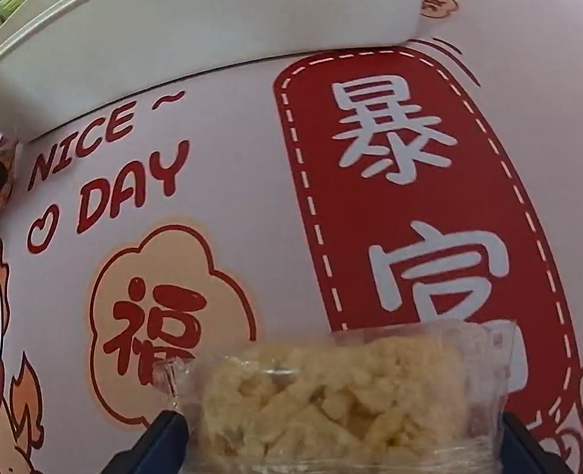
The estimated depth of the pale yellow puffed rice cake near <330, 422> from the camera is 3.2 inches.
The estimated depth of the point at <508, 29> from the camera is 7.2 inches.
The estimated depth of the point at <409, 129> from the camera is 5.9 inches.
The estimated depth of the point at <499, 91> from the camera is 6.1 inches.
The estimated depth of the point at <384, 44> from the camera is 6.8 inches.
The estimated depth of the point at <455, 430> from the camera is 3.0 inches.
